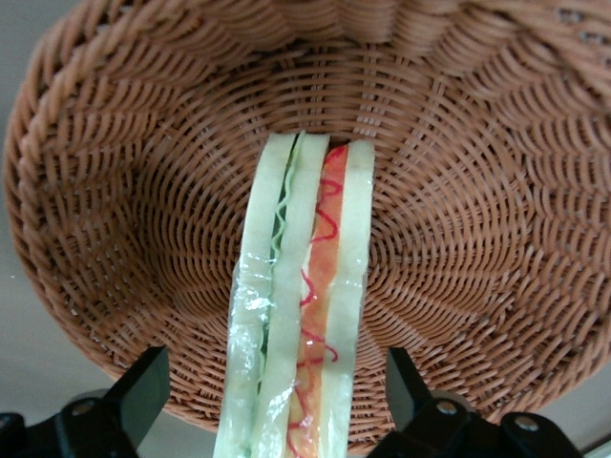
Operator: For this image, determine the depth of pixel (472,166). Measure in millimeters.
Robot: 177 millimetres
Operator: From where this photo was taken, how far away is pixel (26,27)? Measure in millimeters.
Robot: 168 millimetres
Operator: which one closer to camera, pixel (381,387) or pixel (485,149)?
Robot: pixel (485,149)
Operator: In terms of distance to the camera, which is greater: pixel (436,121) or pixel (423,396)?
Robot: pixel (436,121)
